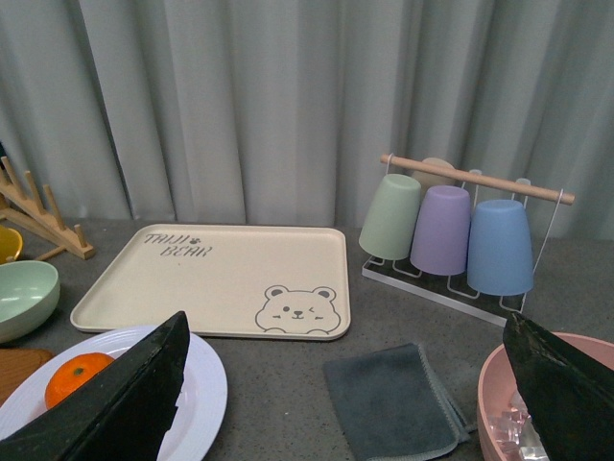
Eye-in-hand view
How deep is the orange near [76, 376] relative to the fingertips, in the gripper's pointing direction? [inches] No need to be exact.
The orange near [76, 376]: 7 in.
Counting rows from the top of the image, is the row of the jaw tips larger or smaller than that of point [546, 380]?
The row number is smaller for the jaw tips.
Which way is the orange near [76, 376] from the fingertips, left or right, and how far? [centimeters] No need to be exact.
About 23 cm to the left, I think.
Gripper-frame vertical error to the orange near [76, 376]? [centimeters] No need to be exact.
Go 22 cm down.
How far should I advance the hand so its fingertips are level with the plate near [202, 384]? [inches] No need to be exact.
7 in from the fingertips.
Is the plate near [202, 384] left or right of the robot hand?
My answer: left.
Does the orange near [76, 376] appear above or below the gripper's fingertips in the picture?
The orange near [76, 376] appears below the gripper's fingertips in the picture.
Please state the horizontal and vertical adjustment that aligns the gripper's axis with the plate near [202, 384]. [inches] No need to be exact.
The gripper should go 5 in to the left and 10 in down.
